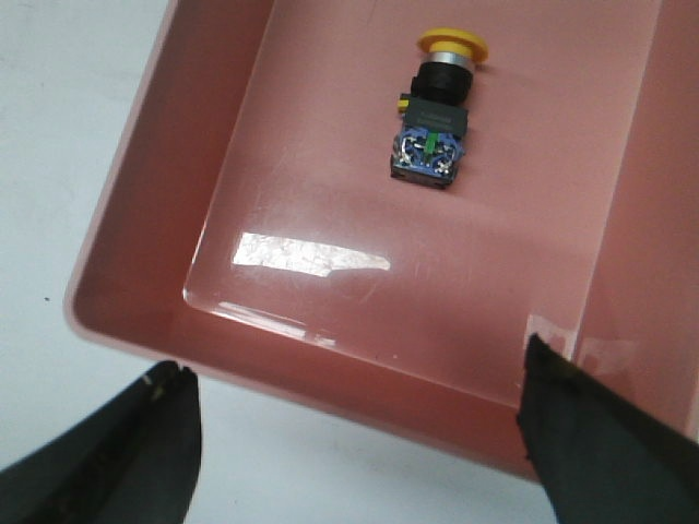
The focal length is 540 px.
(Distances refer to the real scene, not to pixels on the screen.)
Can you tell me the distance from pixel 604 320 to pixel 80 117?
313 mm

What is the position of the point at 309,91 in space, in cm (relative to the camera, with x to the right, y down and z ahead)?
(-2.2, -9.2, 31.5)

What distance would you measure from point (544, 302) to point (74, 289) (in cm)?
23.4

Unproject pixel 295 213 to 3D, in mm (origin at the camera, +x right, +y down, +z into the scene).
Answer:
(-29, -20, 307)

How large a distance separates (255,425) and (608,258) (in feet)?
0.700

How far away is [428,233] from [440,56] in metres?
0.095

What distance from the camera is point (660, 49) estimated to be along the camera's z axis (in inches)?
11.81

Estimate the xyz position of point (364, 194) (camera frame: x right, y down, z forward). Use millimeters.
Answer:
(10, -31, 309)

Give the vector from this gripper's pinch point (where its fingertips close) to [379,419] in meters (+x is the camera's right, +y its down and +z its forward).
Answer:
(0.010, 0.033, 0.088)

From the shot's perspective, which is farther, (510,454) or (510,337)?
(510,337)

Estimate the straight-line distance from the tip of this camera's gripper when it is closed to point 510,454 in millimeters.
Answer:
126

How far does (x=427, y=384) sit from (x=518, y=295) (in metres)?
0.071

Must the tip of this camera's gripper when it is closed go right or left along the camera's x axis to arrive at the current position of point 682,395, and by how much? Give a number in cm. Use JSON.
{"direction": "right", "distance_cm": 12.2}

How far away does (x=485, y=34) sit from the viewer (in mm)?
319

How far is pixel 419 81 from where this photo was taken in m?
0.289

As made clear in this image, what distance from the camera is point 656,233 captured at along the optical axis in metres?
0.250

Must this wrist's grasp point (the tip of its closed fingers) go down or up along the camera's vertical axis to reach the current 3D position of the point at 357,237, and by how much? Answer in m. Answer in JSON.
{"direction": "up", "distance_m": 0.039}

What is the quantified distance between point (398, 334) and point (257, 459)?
0.105 meters

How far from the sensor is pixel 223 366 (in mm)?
212

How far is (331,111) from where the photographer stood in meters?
0.314

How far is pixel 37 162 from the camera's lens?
319 millimetres

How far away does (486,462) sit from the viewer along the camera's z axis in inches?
7.95

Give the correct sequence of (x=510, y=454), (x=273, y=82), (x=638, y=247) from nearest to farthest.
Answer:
(x=510, y=454)
(x=638, y=247)
(x=273, y=82)

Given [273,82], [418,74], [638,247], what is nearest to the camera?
[638,247]

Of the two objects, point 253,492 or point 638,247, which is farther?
point 253,492

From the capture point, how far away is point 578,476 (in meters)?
0.090

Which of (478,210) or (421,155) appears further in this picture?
(478,210)
